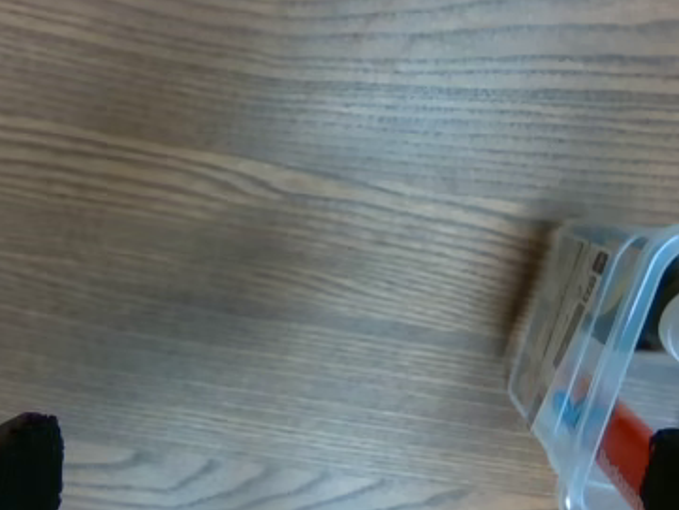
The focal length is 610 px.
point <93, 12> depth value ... 0.279 m
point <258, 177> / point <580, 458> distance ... 0.189 m
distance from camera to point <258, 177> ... 0.302 m
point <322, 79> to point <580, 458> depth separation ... 0.054 m
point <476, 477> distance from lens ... 0.350 m
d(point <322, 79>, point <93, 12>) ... 0.110 m
